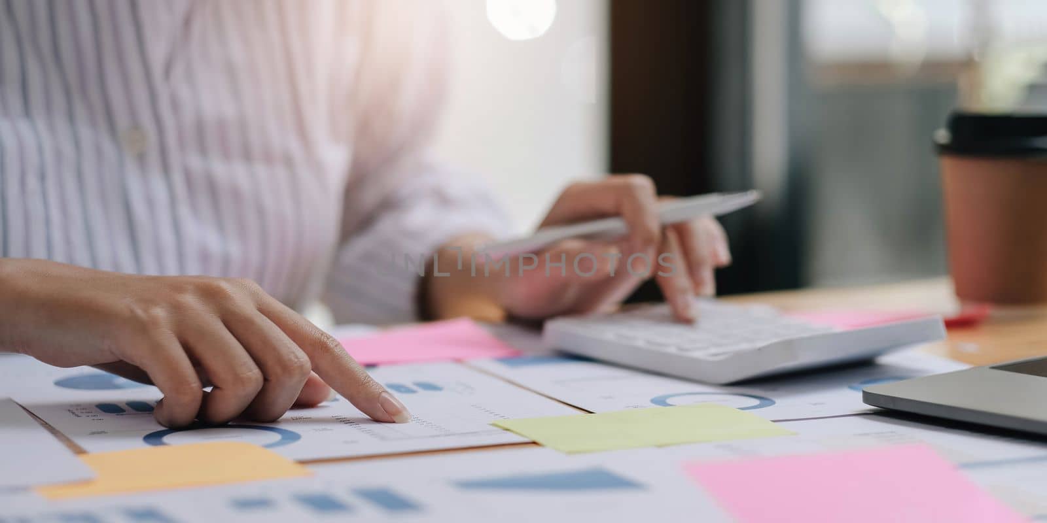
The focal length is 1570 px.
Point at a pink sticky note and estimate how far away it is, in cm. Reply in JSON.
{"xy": [428, 343], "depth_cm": 78.9}
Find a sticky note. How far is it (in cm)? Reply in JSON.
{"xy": [642, 427], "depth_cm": 58.5}
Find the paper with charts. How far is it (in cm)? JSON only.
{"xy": [296, 433], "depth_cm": 57.6}
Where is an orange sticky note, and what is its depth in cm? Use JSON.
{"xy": [177, 469], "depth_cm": 52.1}
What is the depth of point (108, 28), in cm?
89.6
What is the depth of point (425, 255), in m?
0.99
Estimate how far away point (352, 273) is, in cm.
100.9
